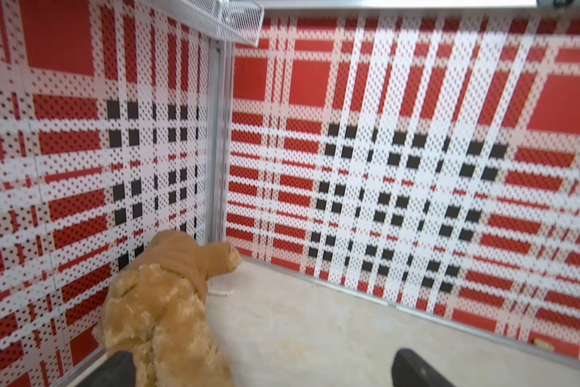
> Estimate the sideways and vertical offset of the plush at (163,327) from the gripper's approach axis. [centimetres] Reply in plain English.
The gripper should go 9.5 cm left and 12.8 cm down.
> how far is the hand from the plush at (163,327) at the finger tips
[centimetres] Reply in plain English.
About 20.4 cm from the plush at (163,327).
